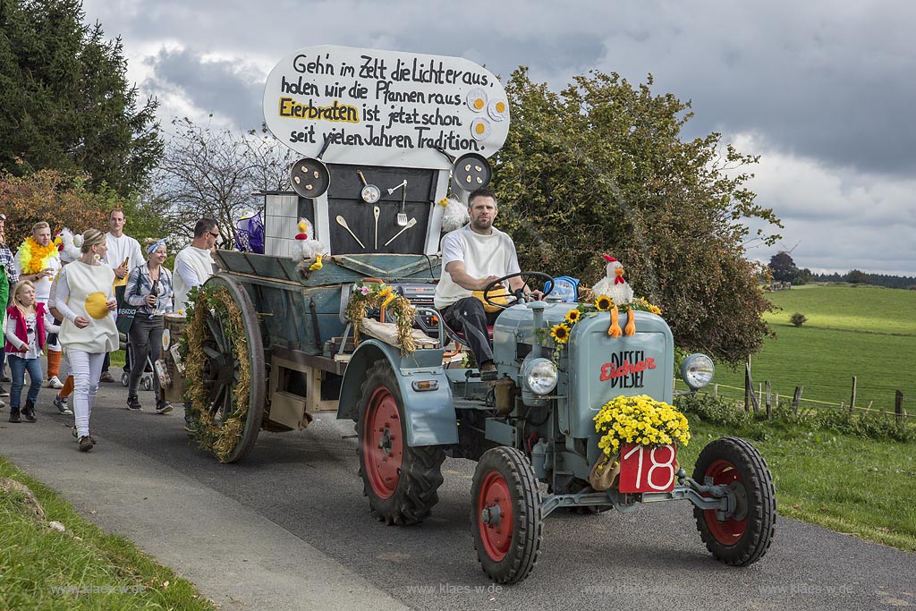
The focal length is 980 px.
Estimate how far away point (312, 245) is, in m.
7.230
